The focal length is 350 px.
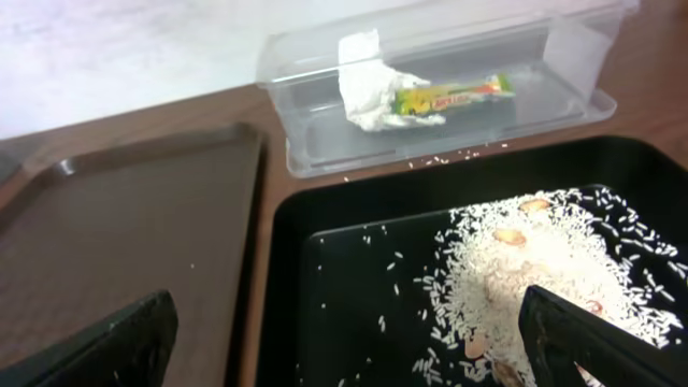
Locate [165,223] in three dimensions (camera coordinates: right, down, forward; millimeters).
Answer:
(-171, 30, 338)

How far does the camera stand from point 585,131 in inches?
12.83

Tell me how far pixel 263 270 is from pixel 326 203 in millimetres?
72

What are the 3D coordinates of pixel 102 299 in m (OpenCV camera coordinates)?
(-0.192, 0.087, 0.279)

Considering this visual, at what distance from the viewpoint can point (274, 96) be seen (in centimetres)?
30.4

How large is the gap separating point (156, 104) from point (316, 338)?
521 millimetres

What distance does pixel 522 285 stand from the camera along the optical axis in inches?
8.67

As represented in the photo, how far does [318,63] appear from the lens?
40.6 cm

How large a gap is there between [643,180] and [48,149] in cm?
71.8

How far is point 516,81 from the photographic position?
1.176 ft

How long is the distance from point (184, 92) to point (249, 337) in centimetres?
47.1

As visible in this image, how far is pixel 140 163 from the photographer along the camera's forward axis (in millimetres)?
433

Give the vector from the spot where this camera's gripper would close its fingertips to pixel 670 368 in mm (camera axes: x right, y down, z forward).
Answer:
(54, -6, -38)

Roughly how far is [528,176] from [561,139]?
88 millimetres

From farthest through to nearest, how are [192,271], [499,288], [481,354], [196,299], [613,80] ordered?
1. [613,80]
2. [192,271]
3. [196,299]
4. [499,288]
5. [481,354]

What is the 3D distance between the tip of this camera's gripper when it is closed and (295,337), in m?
0.143

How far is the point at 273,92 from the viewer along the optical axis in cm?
30.0

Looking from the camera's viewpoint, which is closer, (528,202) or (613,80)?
(528,202)

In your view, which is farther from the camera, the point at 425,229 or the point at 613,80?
the point at 613,80

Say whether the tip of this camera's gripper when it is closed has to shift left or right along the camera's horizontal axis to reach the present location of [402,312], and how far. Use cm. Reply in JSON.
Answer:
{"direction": "right", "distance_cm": 4.0}

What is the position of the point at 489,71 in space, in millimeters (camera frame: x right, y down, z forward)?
(144, -117, 335)

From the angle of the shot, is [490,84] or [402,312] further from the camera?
[490,84]

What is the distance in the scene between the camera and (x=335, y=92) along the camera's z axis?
1.052 ft

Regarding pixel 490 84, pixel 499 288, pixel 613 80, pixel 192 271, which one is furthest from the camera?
pixel 613 80

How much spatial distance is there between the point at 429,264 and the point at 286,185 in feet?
0.548

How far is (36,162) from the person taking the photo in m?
0.497

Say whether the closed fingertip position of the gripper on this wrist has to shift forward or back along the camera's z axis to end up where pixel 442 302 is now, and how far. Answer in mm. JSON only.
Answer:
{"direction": "forward", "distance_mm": 128}
